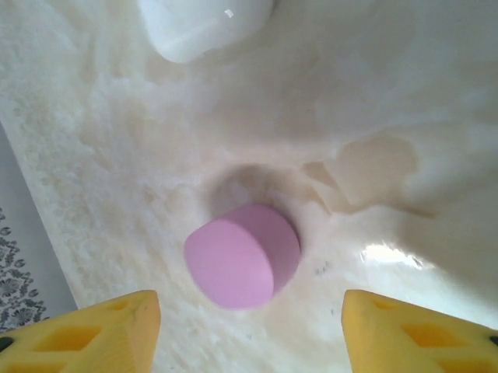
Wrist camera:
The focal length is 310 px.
(1) Fingers closer to the pink case near (243, 255) or the white case near (204, 24)?
Solution: pink case
